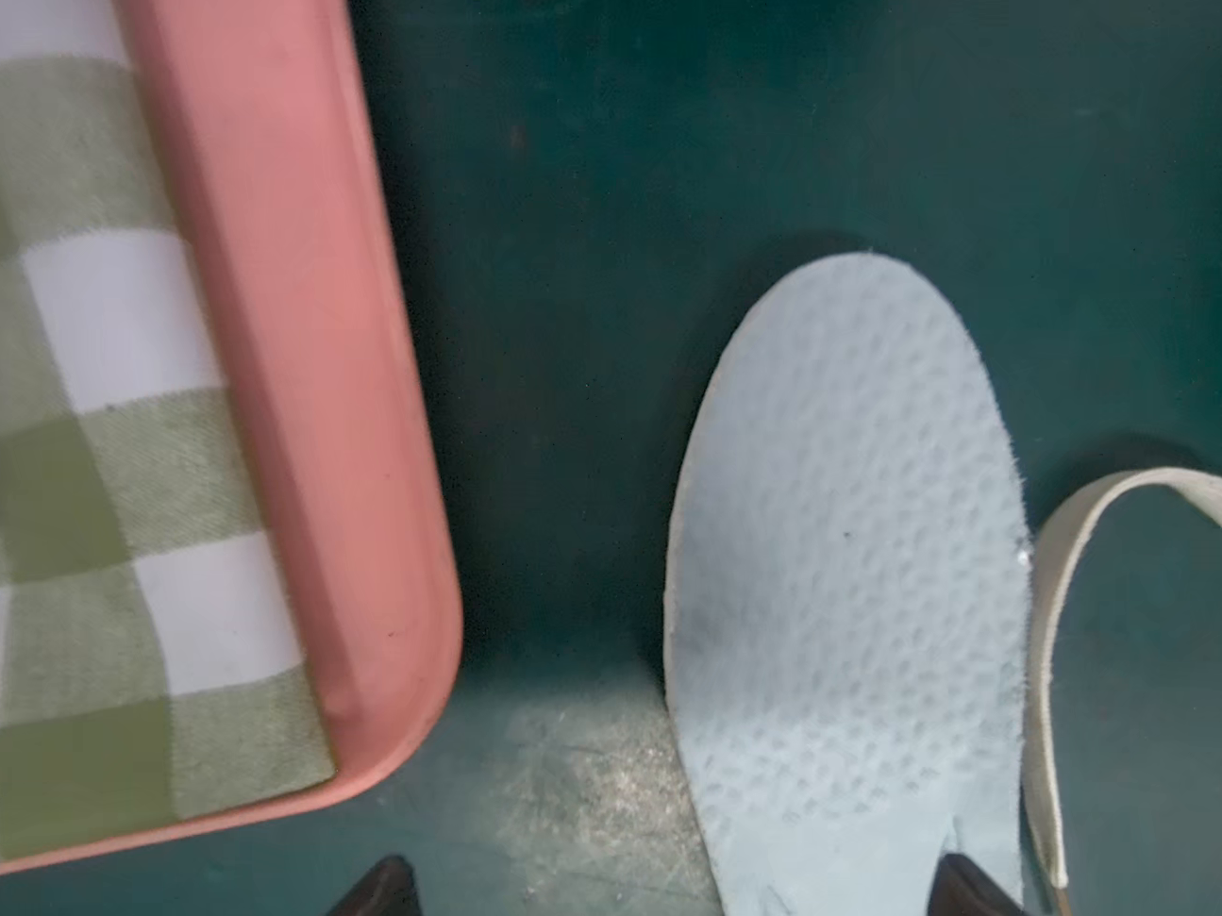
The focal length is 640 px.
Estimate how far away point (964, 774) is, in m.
0.145
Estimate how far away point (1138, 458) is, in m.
0.146
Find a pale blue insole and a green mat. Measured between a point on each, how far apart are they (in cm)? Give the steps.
Pale blue insole: pixel (840, 585), depth ≈ 13.4 cm
Green mat: pixel (750, 144), depth ≈ 12.6 cm
Offset in the image plane ≈ 8.5 cm
Depth offset = 13.4 - 12.6 = 0.8 cm
Straight-line distance = √(offset in the image plane² + depth offset²) = √(8.5² + 0.8²) = 8.5 cm
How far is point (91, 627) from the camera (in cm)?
10.7
